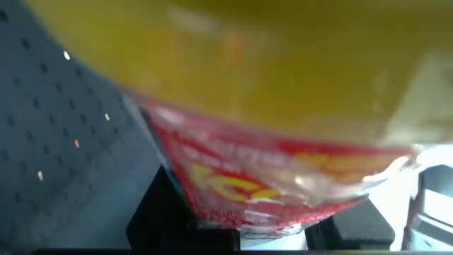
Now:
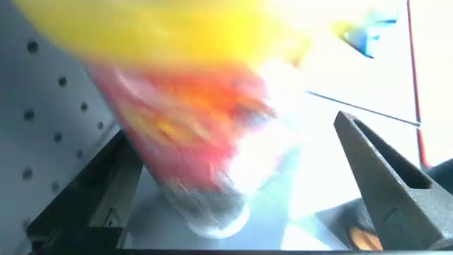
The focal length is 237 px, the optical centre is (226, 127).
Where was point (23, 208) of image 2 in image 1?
[101, 134]
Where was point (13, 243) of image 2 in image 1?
[94, 149]
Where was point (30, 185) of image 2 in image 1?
[105, 125]
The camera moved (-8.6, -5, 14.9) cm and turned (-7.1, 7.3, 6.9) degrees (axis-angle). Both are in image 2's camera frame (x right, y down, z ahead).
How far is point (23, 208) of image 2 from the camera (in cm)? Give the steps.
Same point in image 1: (101, 134)
Lens distortion: small
Corrected for the turn = (101, 134) rotated by (7.1, -7.3, -6.9) degrees = (60, 122)
Parallax in y = 122 − 208 = -86 px
Pixels from centre = 122 − 127 = -5 px
Depth = (focal length × move down − pixels from centre × move ahead) / parallax = (237 × (-5) − (-5) × 14.9) / (-86) = (-1185 − (-74.5)) / (-86) = -1110.5 / (-86) = 12.9 cm
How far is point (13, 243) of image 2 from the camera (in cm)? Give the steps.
Same point in image 1: (94, 149)
Lens distortion: small
Corrected for the turn = (94, 149) rotated by (7.1, -7.3, -6.9) degrees = (55, 139)
Parallax in y = 139 − 243 = -104 px
Pixels from centre = 139 − 127 = 12 px
Depth = (focal length × move down − pixels from centre × move ahead) / parallax = (237 × (-5) − 12 × 14.9) / (-104) = (-1185 − 178.8) / (-104) = -1363.8 / (-104) = 13.1 cm
